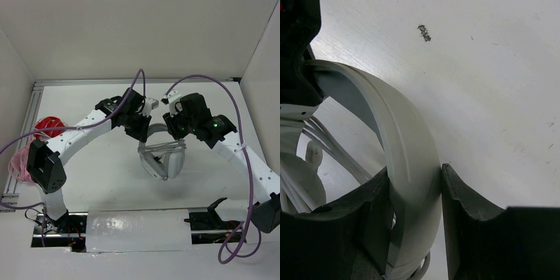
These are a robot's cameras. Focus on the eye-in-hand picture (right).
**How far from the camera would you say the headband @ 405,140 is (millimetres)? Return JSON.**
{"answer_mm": 121}

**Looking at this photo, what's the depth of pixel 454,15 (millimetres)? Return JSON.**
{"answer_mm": 362}

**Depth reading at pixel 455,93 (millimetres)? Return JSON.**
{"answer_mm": 370}

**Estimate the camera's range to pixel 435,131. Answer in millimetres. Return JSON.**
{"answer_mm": 374}

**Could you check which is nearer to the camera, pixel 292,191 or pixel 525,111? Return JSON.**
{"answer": "pixel 292,191"}

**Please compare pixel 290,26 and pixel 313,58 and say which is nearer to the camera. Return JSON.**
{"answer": "pixel 290,26"}

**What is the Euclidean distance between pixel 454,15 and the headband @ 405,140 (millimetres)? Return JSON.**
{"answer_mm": 320}

